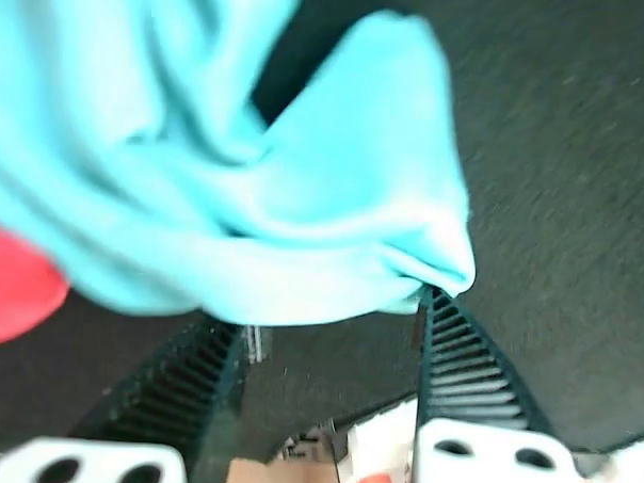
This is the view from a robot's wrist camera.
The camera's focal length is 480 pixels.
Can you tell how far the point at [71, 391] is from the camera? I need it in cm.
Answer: ~19.5 centimetres.
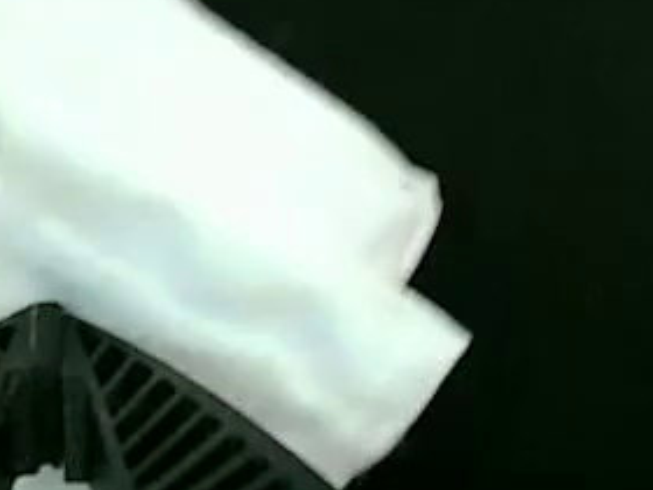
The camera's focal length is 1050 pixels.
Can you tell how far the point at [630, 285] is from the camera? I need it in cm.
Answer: ~14.8 centimetres.
